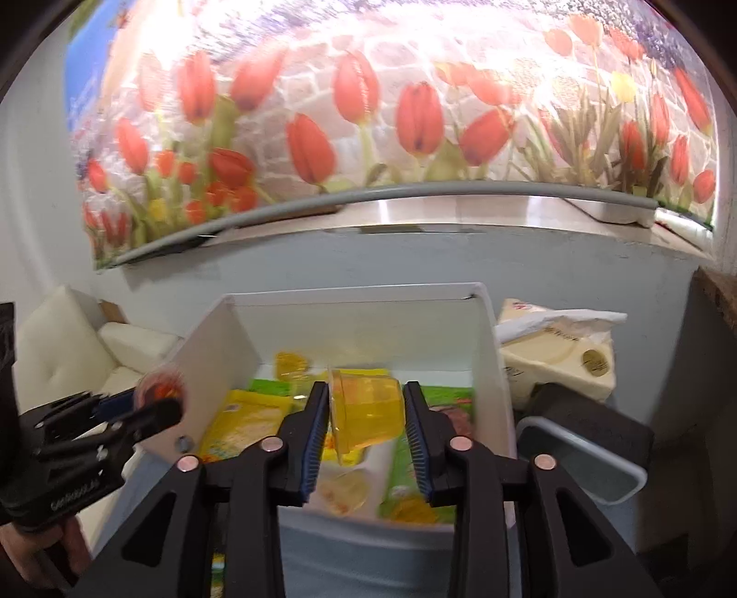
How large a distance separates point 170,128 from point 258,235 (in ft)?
0.863

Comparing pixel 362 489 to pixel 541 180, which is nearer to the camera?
pixel 362 489

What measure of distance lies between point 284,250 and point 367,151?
0.216 metres

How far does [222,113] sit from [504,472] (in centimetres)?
47.2

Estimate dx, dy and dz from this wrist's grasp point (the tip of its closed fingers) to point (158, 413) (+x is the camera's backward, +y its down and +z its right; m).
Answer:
(-0.002, 0.021, -0.125)

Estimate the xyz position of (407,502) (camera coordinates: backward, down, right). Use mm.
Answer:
(-196, 152, 36)

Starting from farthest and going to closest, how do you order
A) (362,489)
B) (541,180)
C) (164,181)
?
(164,181) > (541,180) > (362,489)

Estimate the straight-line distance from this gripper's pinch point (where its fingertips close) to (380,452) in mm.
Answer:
146

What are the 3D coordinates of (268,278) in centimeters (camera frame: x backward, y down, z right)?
(-49.5, -7.4, -17.4)

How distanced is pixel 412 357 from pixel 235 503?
0.278m

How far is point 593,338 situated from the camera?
0.663 feet

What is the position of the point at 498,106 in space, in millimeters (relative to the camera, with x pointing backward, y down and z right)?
(-239, -253, 161)

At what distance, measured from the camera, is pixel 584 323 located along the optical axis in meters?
0.188

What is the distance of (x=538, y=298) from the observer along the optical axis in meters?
0.367

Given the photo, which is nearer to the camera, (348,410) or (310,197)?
(348,410)

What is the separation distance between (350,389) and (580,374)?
20.9 centimetres

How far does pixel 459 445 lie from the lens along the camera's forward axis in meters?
0.071

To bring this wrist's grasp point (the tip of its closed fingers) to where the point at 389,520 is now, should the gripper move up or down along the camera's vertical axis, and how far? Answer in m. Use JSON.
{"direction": "down", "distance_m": 0.130}

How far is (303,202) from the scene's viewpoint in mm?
363

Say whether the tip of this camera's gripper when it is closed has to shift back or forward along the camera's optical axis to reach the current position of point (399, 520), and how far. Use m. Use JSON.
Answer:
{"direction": "forward", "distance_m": 0.058}

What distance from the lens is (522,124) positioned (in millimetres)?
245

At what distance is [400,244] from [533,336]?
0.227m

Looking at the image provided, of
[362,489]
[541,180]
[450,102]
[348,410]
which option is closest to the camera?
[348,410]

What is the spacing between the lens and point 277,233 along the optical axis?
17.32 inches

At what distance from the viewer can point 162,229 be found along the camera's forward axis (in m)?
0.431

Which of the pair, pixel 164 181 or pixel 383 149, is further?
pixel 164 181

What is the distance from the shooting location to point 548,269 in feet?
1.107
